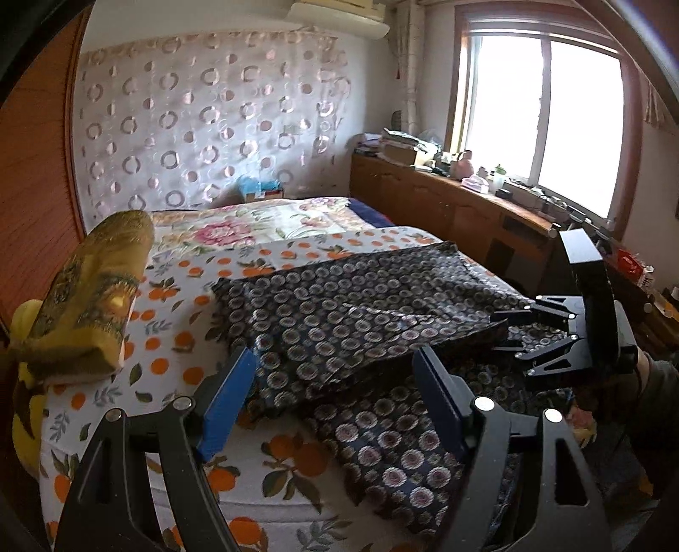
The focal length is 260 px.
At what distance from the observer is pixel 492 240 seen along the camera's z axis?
1.366m

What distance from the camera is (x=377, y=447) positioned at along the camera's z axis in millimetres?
173

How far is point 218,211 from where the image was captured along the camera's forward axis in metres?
1.271

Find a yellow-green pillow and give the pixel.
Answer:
[93,297]

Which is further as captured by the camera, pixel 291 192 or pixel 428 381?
pixel 291 192

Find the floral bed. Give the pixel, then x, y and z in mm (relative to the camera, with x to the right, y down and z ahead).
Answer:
(178,340), at (-168, 57, 250)

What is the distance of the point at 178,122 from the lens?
1.380 metres

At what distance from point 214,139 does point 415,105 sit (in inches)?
67.22

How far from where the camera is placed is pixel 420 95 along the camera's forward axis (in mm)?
1775

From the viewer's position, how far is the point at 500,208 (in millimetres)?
1260

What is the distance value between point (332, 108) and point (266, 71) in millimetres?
663

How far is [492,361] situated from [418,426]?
0.109m

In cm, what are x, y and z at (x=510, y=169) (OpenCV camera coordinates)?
(131.4, -87.5, 147.7)

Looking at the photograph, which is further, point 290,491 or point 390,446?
point 390,446

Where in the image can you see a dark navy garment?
(348, 306)

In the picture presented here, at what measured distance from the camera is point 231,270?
0.374 m

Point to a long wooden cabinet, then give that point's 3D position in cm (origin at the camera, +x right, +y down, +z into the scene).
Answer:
(450, 208), at (77.2, -52.2, 155.7)

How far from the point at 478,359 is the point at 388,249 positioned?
0.940ft

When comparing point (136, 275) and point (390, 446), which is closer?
point (390, 446)

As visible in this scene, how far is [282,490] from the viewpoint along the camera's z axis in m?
0.146

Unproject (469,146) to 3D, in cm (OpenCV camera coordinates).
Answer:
(110.7, -114.8, 170.2)

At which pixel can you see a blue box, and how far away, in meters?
(259,189), 1.841 meters
